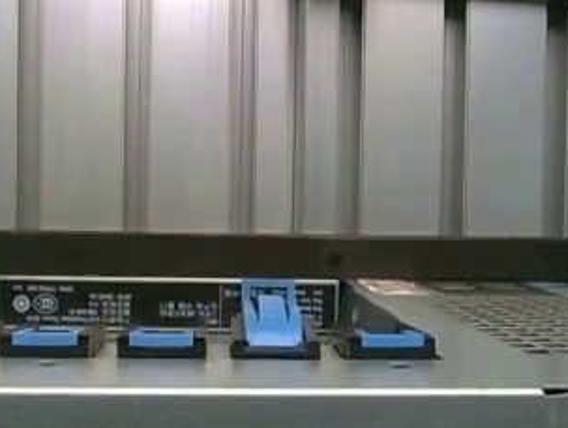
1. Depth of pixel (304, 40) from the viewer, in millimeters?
277
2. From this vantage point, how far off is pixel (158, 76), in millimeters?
273
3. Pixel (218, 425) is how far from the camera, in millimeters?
107
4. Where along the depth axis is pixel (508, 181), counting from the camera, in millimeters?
284
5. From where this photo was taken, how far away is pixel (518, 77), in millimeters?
284
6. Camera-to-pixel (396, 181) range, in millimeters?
280
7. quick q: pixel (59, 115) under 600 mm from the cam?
Yep
